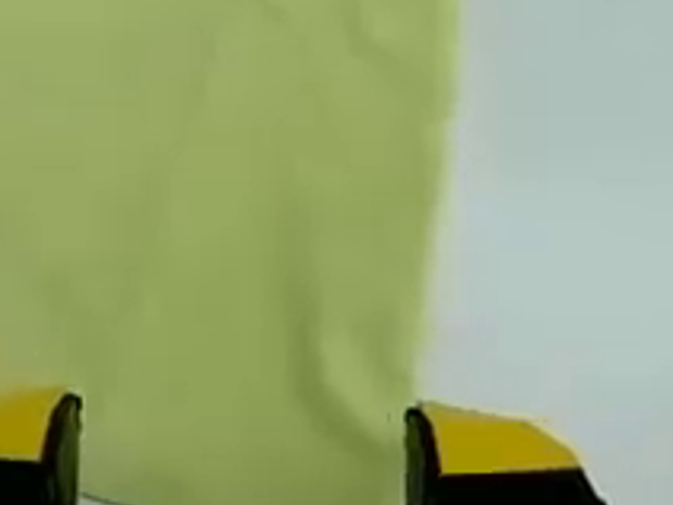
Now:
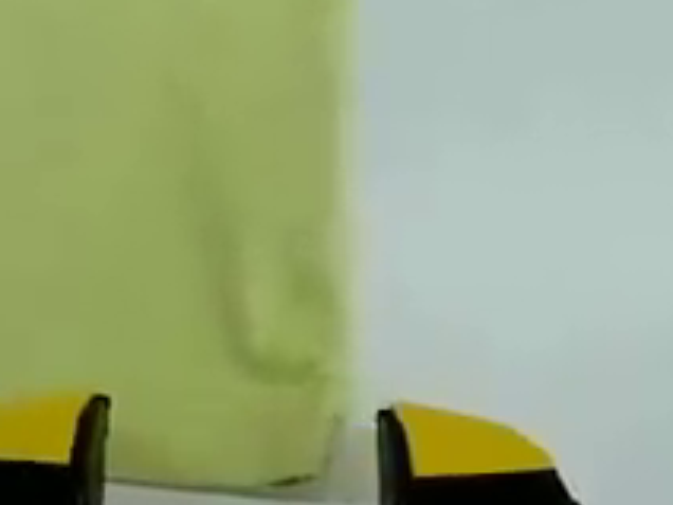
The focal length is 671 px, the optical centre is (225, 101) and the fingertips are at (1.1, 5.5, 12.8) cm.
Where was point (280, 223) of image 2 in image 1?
[364, 297]
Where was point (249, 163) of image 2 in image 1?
[341, 232]
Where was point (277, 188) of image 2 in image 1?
[364, 263]
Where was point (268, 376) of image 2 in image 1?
[340, 444]
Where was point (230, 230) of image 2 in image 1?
[317, 297]
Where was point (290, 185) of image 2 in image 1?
[379, 261]
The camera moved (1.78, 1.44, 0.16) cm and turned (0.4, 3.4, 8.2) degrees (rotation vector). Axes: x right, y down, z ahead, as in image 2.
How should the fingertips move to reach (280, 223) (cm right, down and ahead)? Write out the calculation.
In image 1: (364, 297)
Lens distortion: too large to triangulate
Depth by eye ≈ 15.0 cm
Right of the camera = (x − centre x) × depth ÷ focal length = (280 − 225) × 15.0 ÷ 671 = 1.2 cm
Down from the camera = (y − centre y) × depth ÷ focal length = (223 − 101) × 15.0 ÷ 671 = 2.7 cm
Offset = (right, down, depth) − fingertips = (1.2, 2.7, 15.0) − (1.1, 5.5, 12.8) = (0.1, -2.8, 2.2) cm
Between the fingers? no
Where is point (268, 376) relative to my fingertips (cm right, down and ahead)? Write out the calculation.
In image 1: (340, 444)
Lens distortion: too large to triangulate
Depth by eye ≈ 13.3 cm
Right of the camera ≈ 0.9 cm
Down from the camera ≈ 5.8 cm
Offset = (right, down, depth) − fingertips = (0.9, 5.8, 13.3) − (1.1, 5.5, 12.8) = (-0.2, 0.3, 0.5) cm
Between the fingers? maybe
